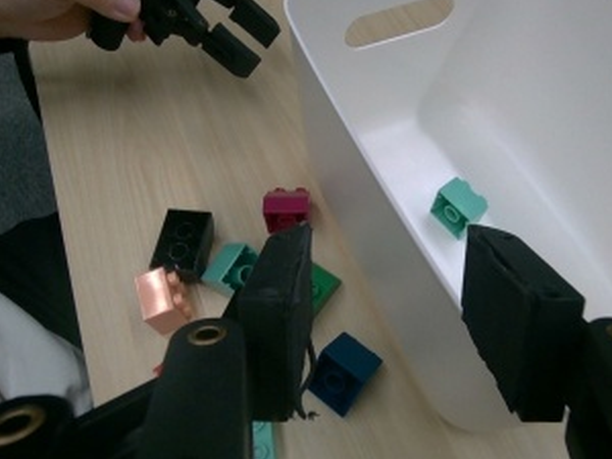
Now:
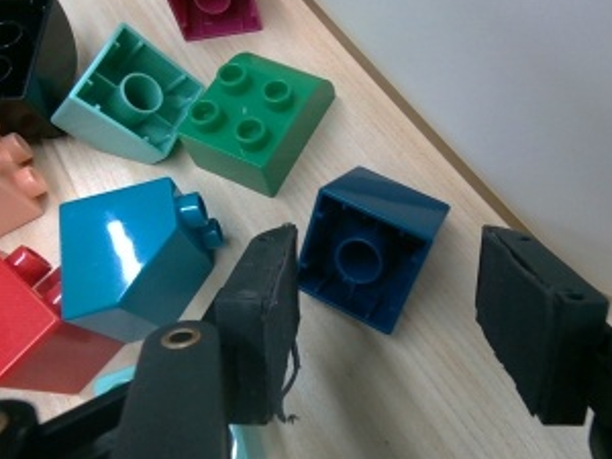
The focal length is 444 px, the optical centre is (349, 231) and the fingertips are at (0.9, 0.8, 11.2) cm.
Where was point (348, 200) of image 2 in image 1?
[332, 356]
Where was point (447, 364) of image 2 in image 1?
[368, 435]
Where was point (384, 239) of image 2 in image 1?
[346, 375]
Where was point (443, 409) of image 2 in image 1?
[362, 458]
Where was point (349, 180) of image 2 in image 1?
[337, 342]
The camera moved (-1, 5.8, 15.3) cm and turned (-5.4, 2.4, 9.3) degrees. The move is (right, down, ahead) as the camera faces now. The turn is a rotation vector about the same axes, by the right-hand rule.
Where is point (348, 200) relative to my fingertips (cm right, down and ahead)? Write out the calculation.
Same point in image 1: (332, 356)
Lens distortion: small
Without the rotation = (332, 356) rotated by (5.4, -2.4, -9.3) degrees = (331, 315)
Parallax in y = 315 − 200 = 115 px
Pixels from centre = 315 − 231 = 84 px
Depth = (focal length × move down − pixels from centre × move ahead) ÷ parallax = (444 × 5.8 − 84 × 15.3) ÷ 115 = (2575.2 − 1285.2) ÷ 115 = 1290 ÷ 115 = 11.2 cm
Right of the camera = (x − centre x) × depth ÷ focal length = (348 − 349) × 11.2 ÷ 444 = 0.0 cm
Down from the camera = (y − centre y) × depth ÷ focal length = (200 − 231) × 11.2 ÷ 444 = -0.8 cm
Offset = (right, down, depth) − fingertips = (0.0, -0.8, 11.2) − (0.9, 0.8, 11.2) = (-0.9, -1.6, 0.0) cm
Between the fingers? maybe
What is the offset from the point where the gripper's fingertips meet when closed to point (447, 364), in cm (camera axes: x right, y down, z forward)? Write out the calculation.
Same point in image 1: (368, 435)
Lens distortion: small
Without the rotation = (368, 435) rotated by (5.4, -2.4, -9.3) degrees = (377, 382)
Parallax in x = 377 − 447 = -70 px
Pixels from centre = 377 − 349 = 28 px
Depth = (focal length × move right − pixels from centre × move ahead) ÷ parallax = (444 × (-1) − 28 × 15.3) ÷ (-70) = (-444 − 428.4) ÷ (-70) = -872.4 ÷ (-70) = 12.5 cm
Right of the camera = (x − centre x) × depth ÷ focal length = (447 − 349) × 12.5 ÷ 444 = 2.8 cm
Down from the camera = (y − centre y) × depth ÷ focal length = (364 − 231) × 12.5 ÷ 444 = 3.7 cm
Offset = (right, down, depth) − fingertips = (2.8, 3.7, 12.5) − (0.9, 0.8, 11.2) = (1.9, 2.9, 1.3) cm
Between the fingers? no
